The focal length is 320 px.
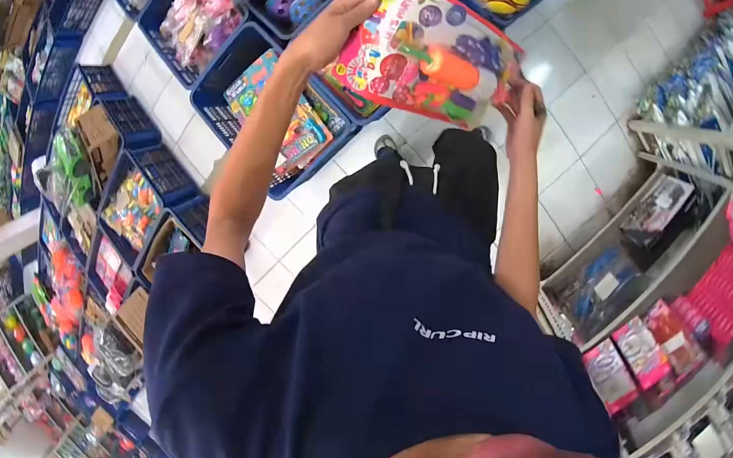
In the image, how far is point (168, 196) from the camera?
132.2cm

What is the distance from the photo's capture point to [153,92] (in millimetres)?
1421

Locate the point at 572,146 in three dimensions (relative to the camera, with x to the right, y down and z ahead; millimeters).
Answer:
(943, -370, 1195)

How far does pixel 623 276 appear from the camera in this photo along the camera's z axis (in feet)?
3.200

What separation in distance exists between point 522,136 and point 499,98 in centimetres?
7.7

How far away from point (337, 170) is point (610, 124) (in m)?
1.314

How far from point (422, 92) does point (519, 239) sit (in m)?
0.243

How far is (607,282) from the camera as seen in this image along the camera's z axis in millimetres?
1004

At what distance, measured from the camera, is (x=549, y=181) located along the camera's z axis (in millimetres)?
1281

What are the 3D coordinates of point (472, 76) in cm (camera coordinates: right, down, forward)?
(14.8, -21.4, 39.1)

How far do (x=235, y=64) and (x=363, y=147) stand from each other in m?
0.696

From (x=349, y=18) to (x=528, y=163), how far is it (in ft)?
1.047

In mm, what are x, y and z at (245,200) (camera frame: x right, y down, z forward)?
(-148, -33, 366)

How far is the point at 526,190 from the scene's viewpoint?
41.2 centimetres

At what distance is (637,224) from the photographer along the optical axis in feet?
3.121

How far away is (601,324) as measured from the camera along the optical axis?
99.6 centimetres

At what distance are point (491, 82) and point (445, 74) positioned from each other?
0.226 feet

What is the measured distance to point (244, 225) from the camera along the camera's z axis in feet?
1.237
